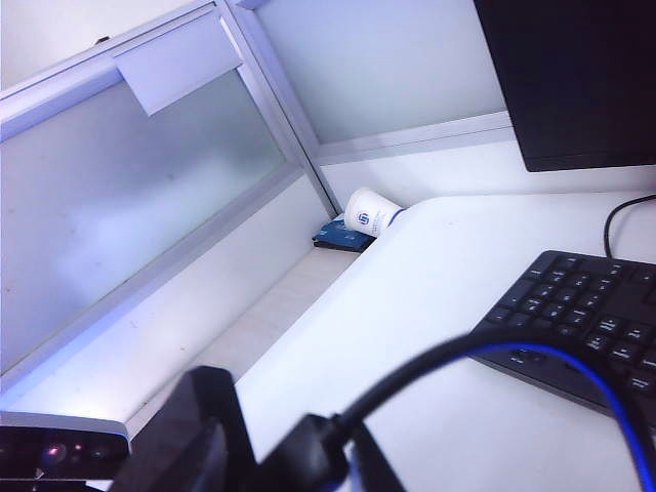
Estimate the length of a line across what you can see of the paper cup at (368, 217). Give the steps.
Physical size ≈ 6.5 cm
Edges: (361, 232), (381, 196)
Size in pixels = √((381 − 361)² + (232 − 196)²) = 41 px
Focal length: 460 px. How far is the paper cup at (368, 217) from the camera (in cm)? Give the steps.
Distance = focal length × physical size / size in pixels = 460 × 6.5 / 41 = 72.9 cm
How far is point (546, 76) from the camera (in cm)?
38.8
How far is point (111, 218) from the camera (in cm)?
66.5
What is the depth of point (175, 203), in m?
0.72
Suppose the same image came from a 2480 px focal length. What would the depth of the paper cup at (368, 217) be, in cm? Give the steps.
Distance = focal length × physical size / size in pixels = 2480 × 6.5 / 41 = 393.2 cm
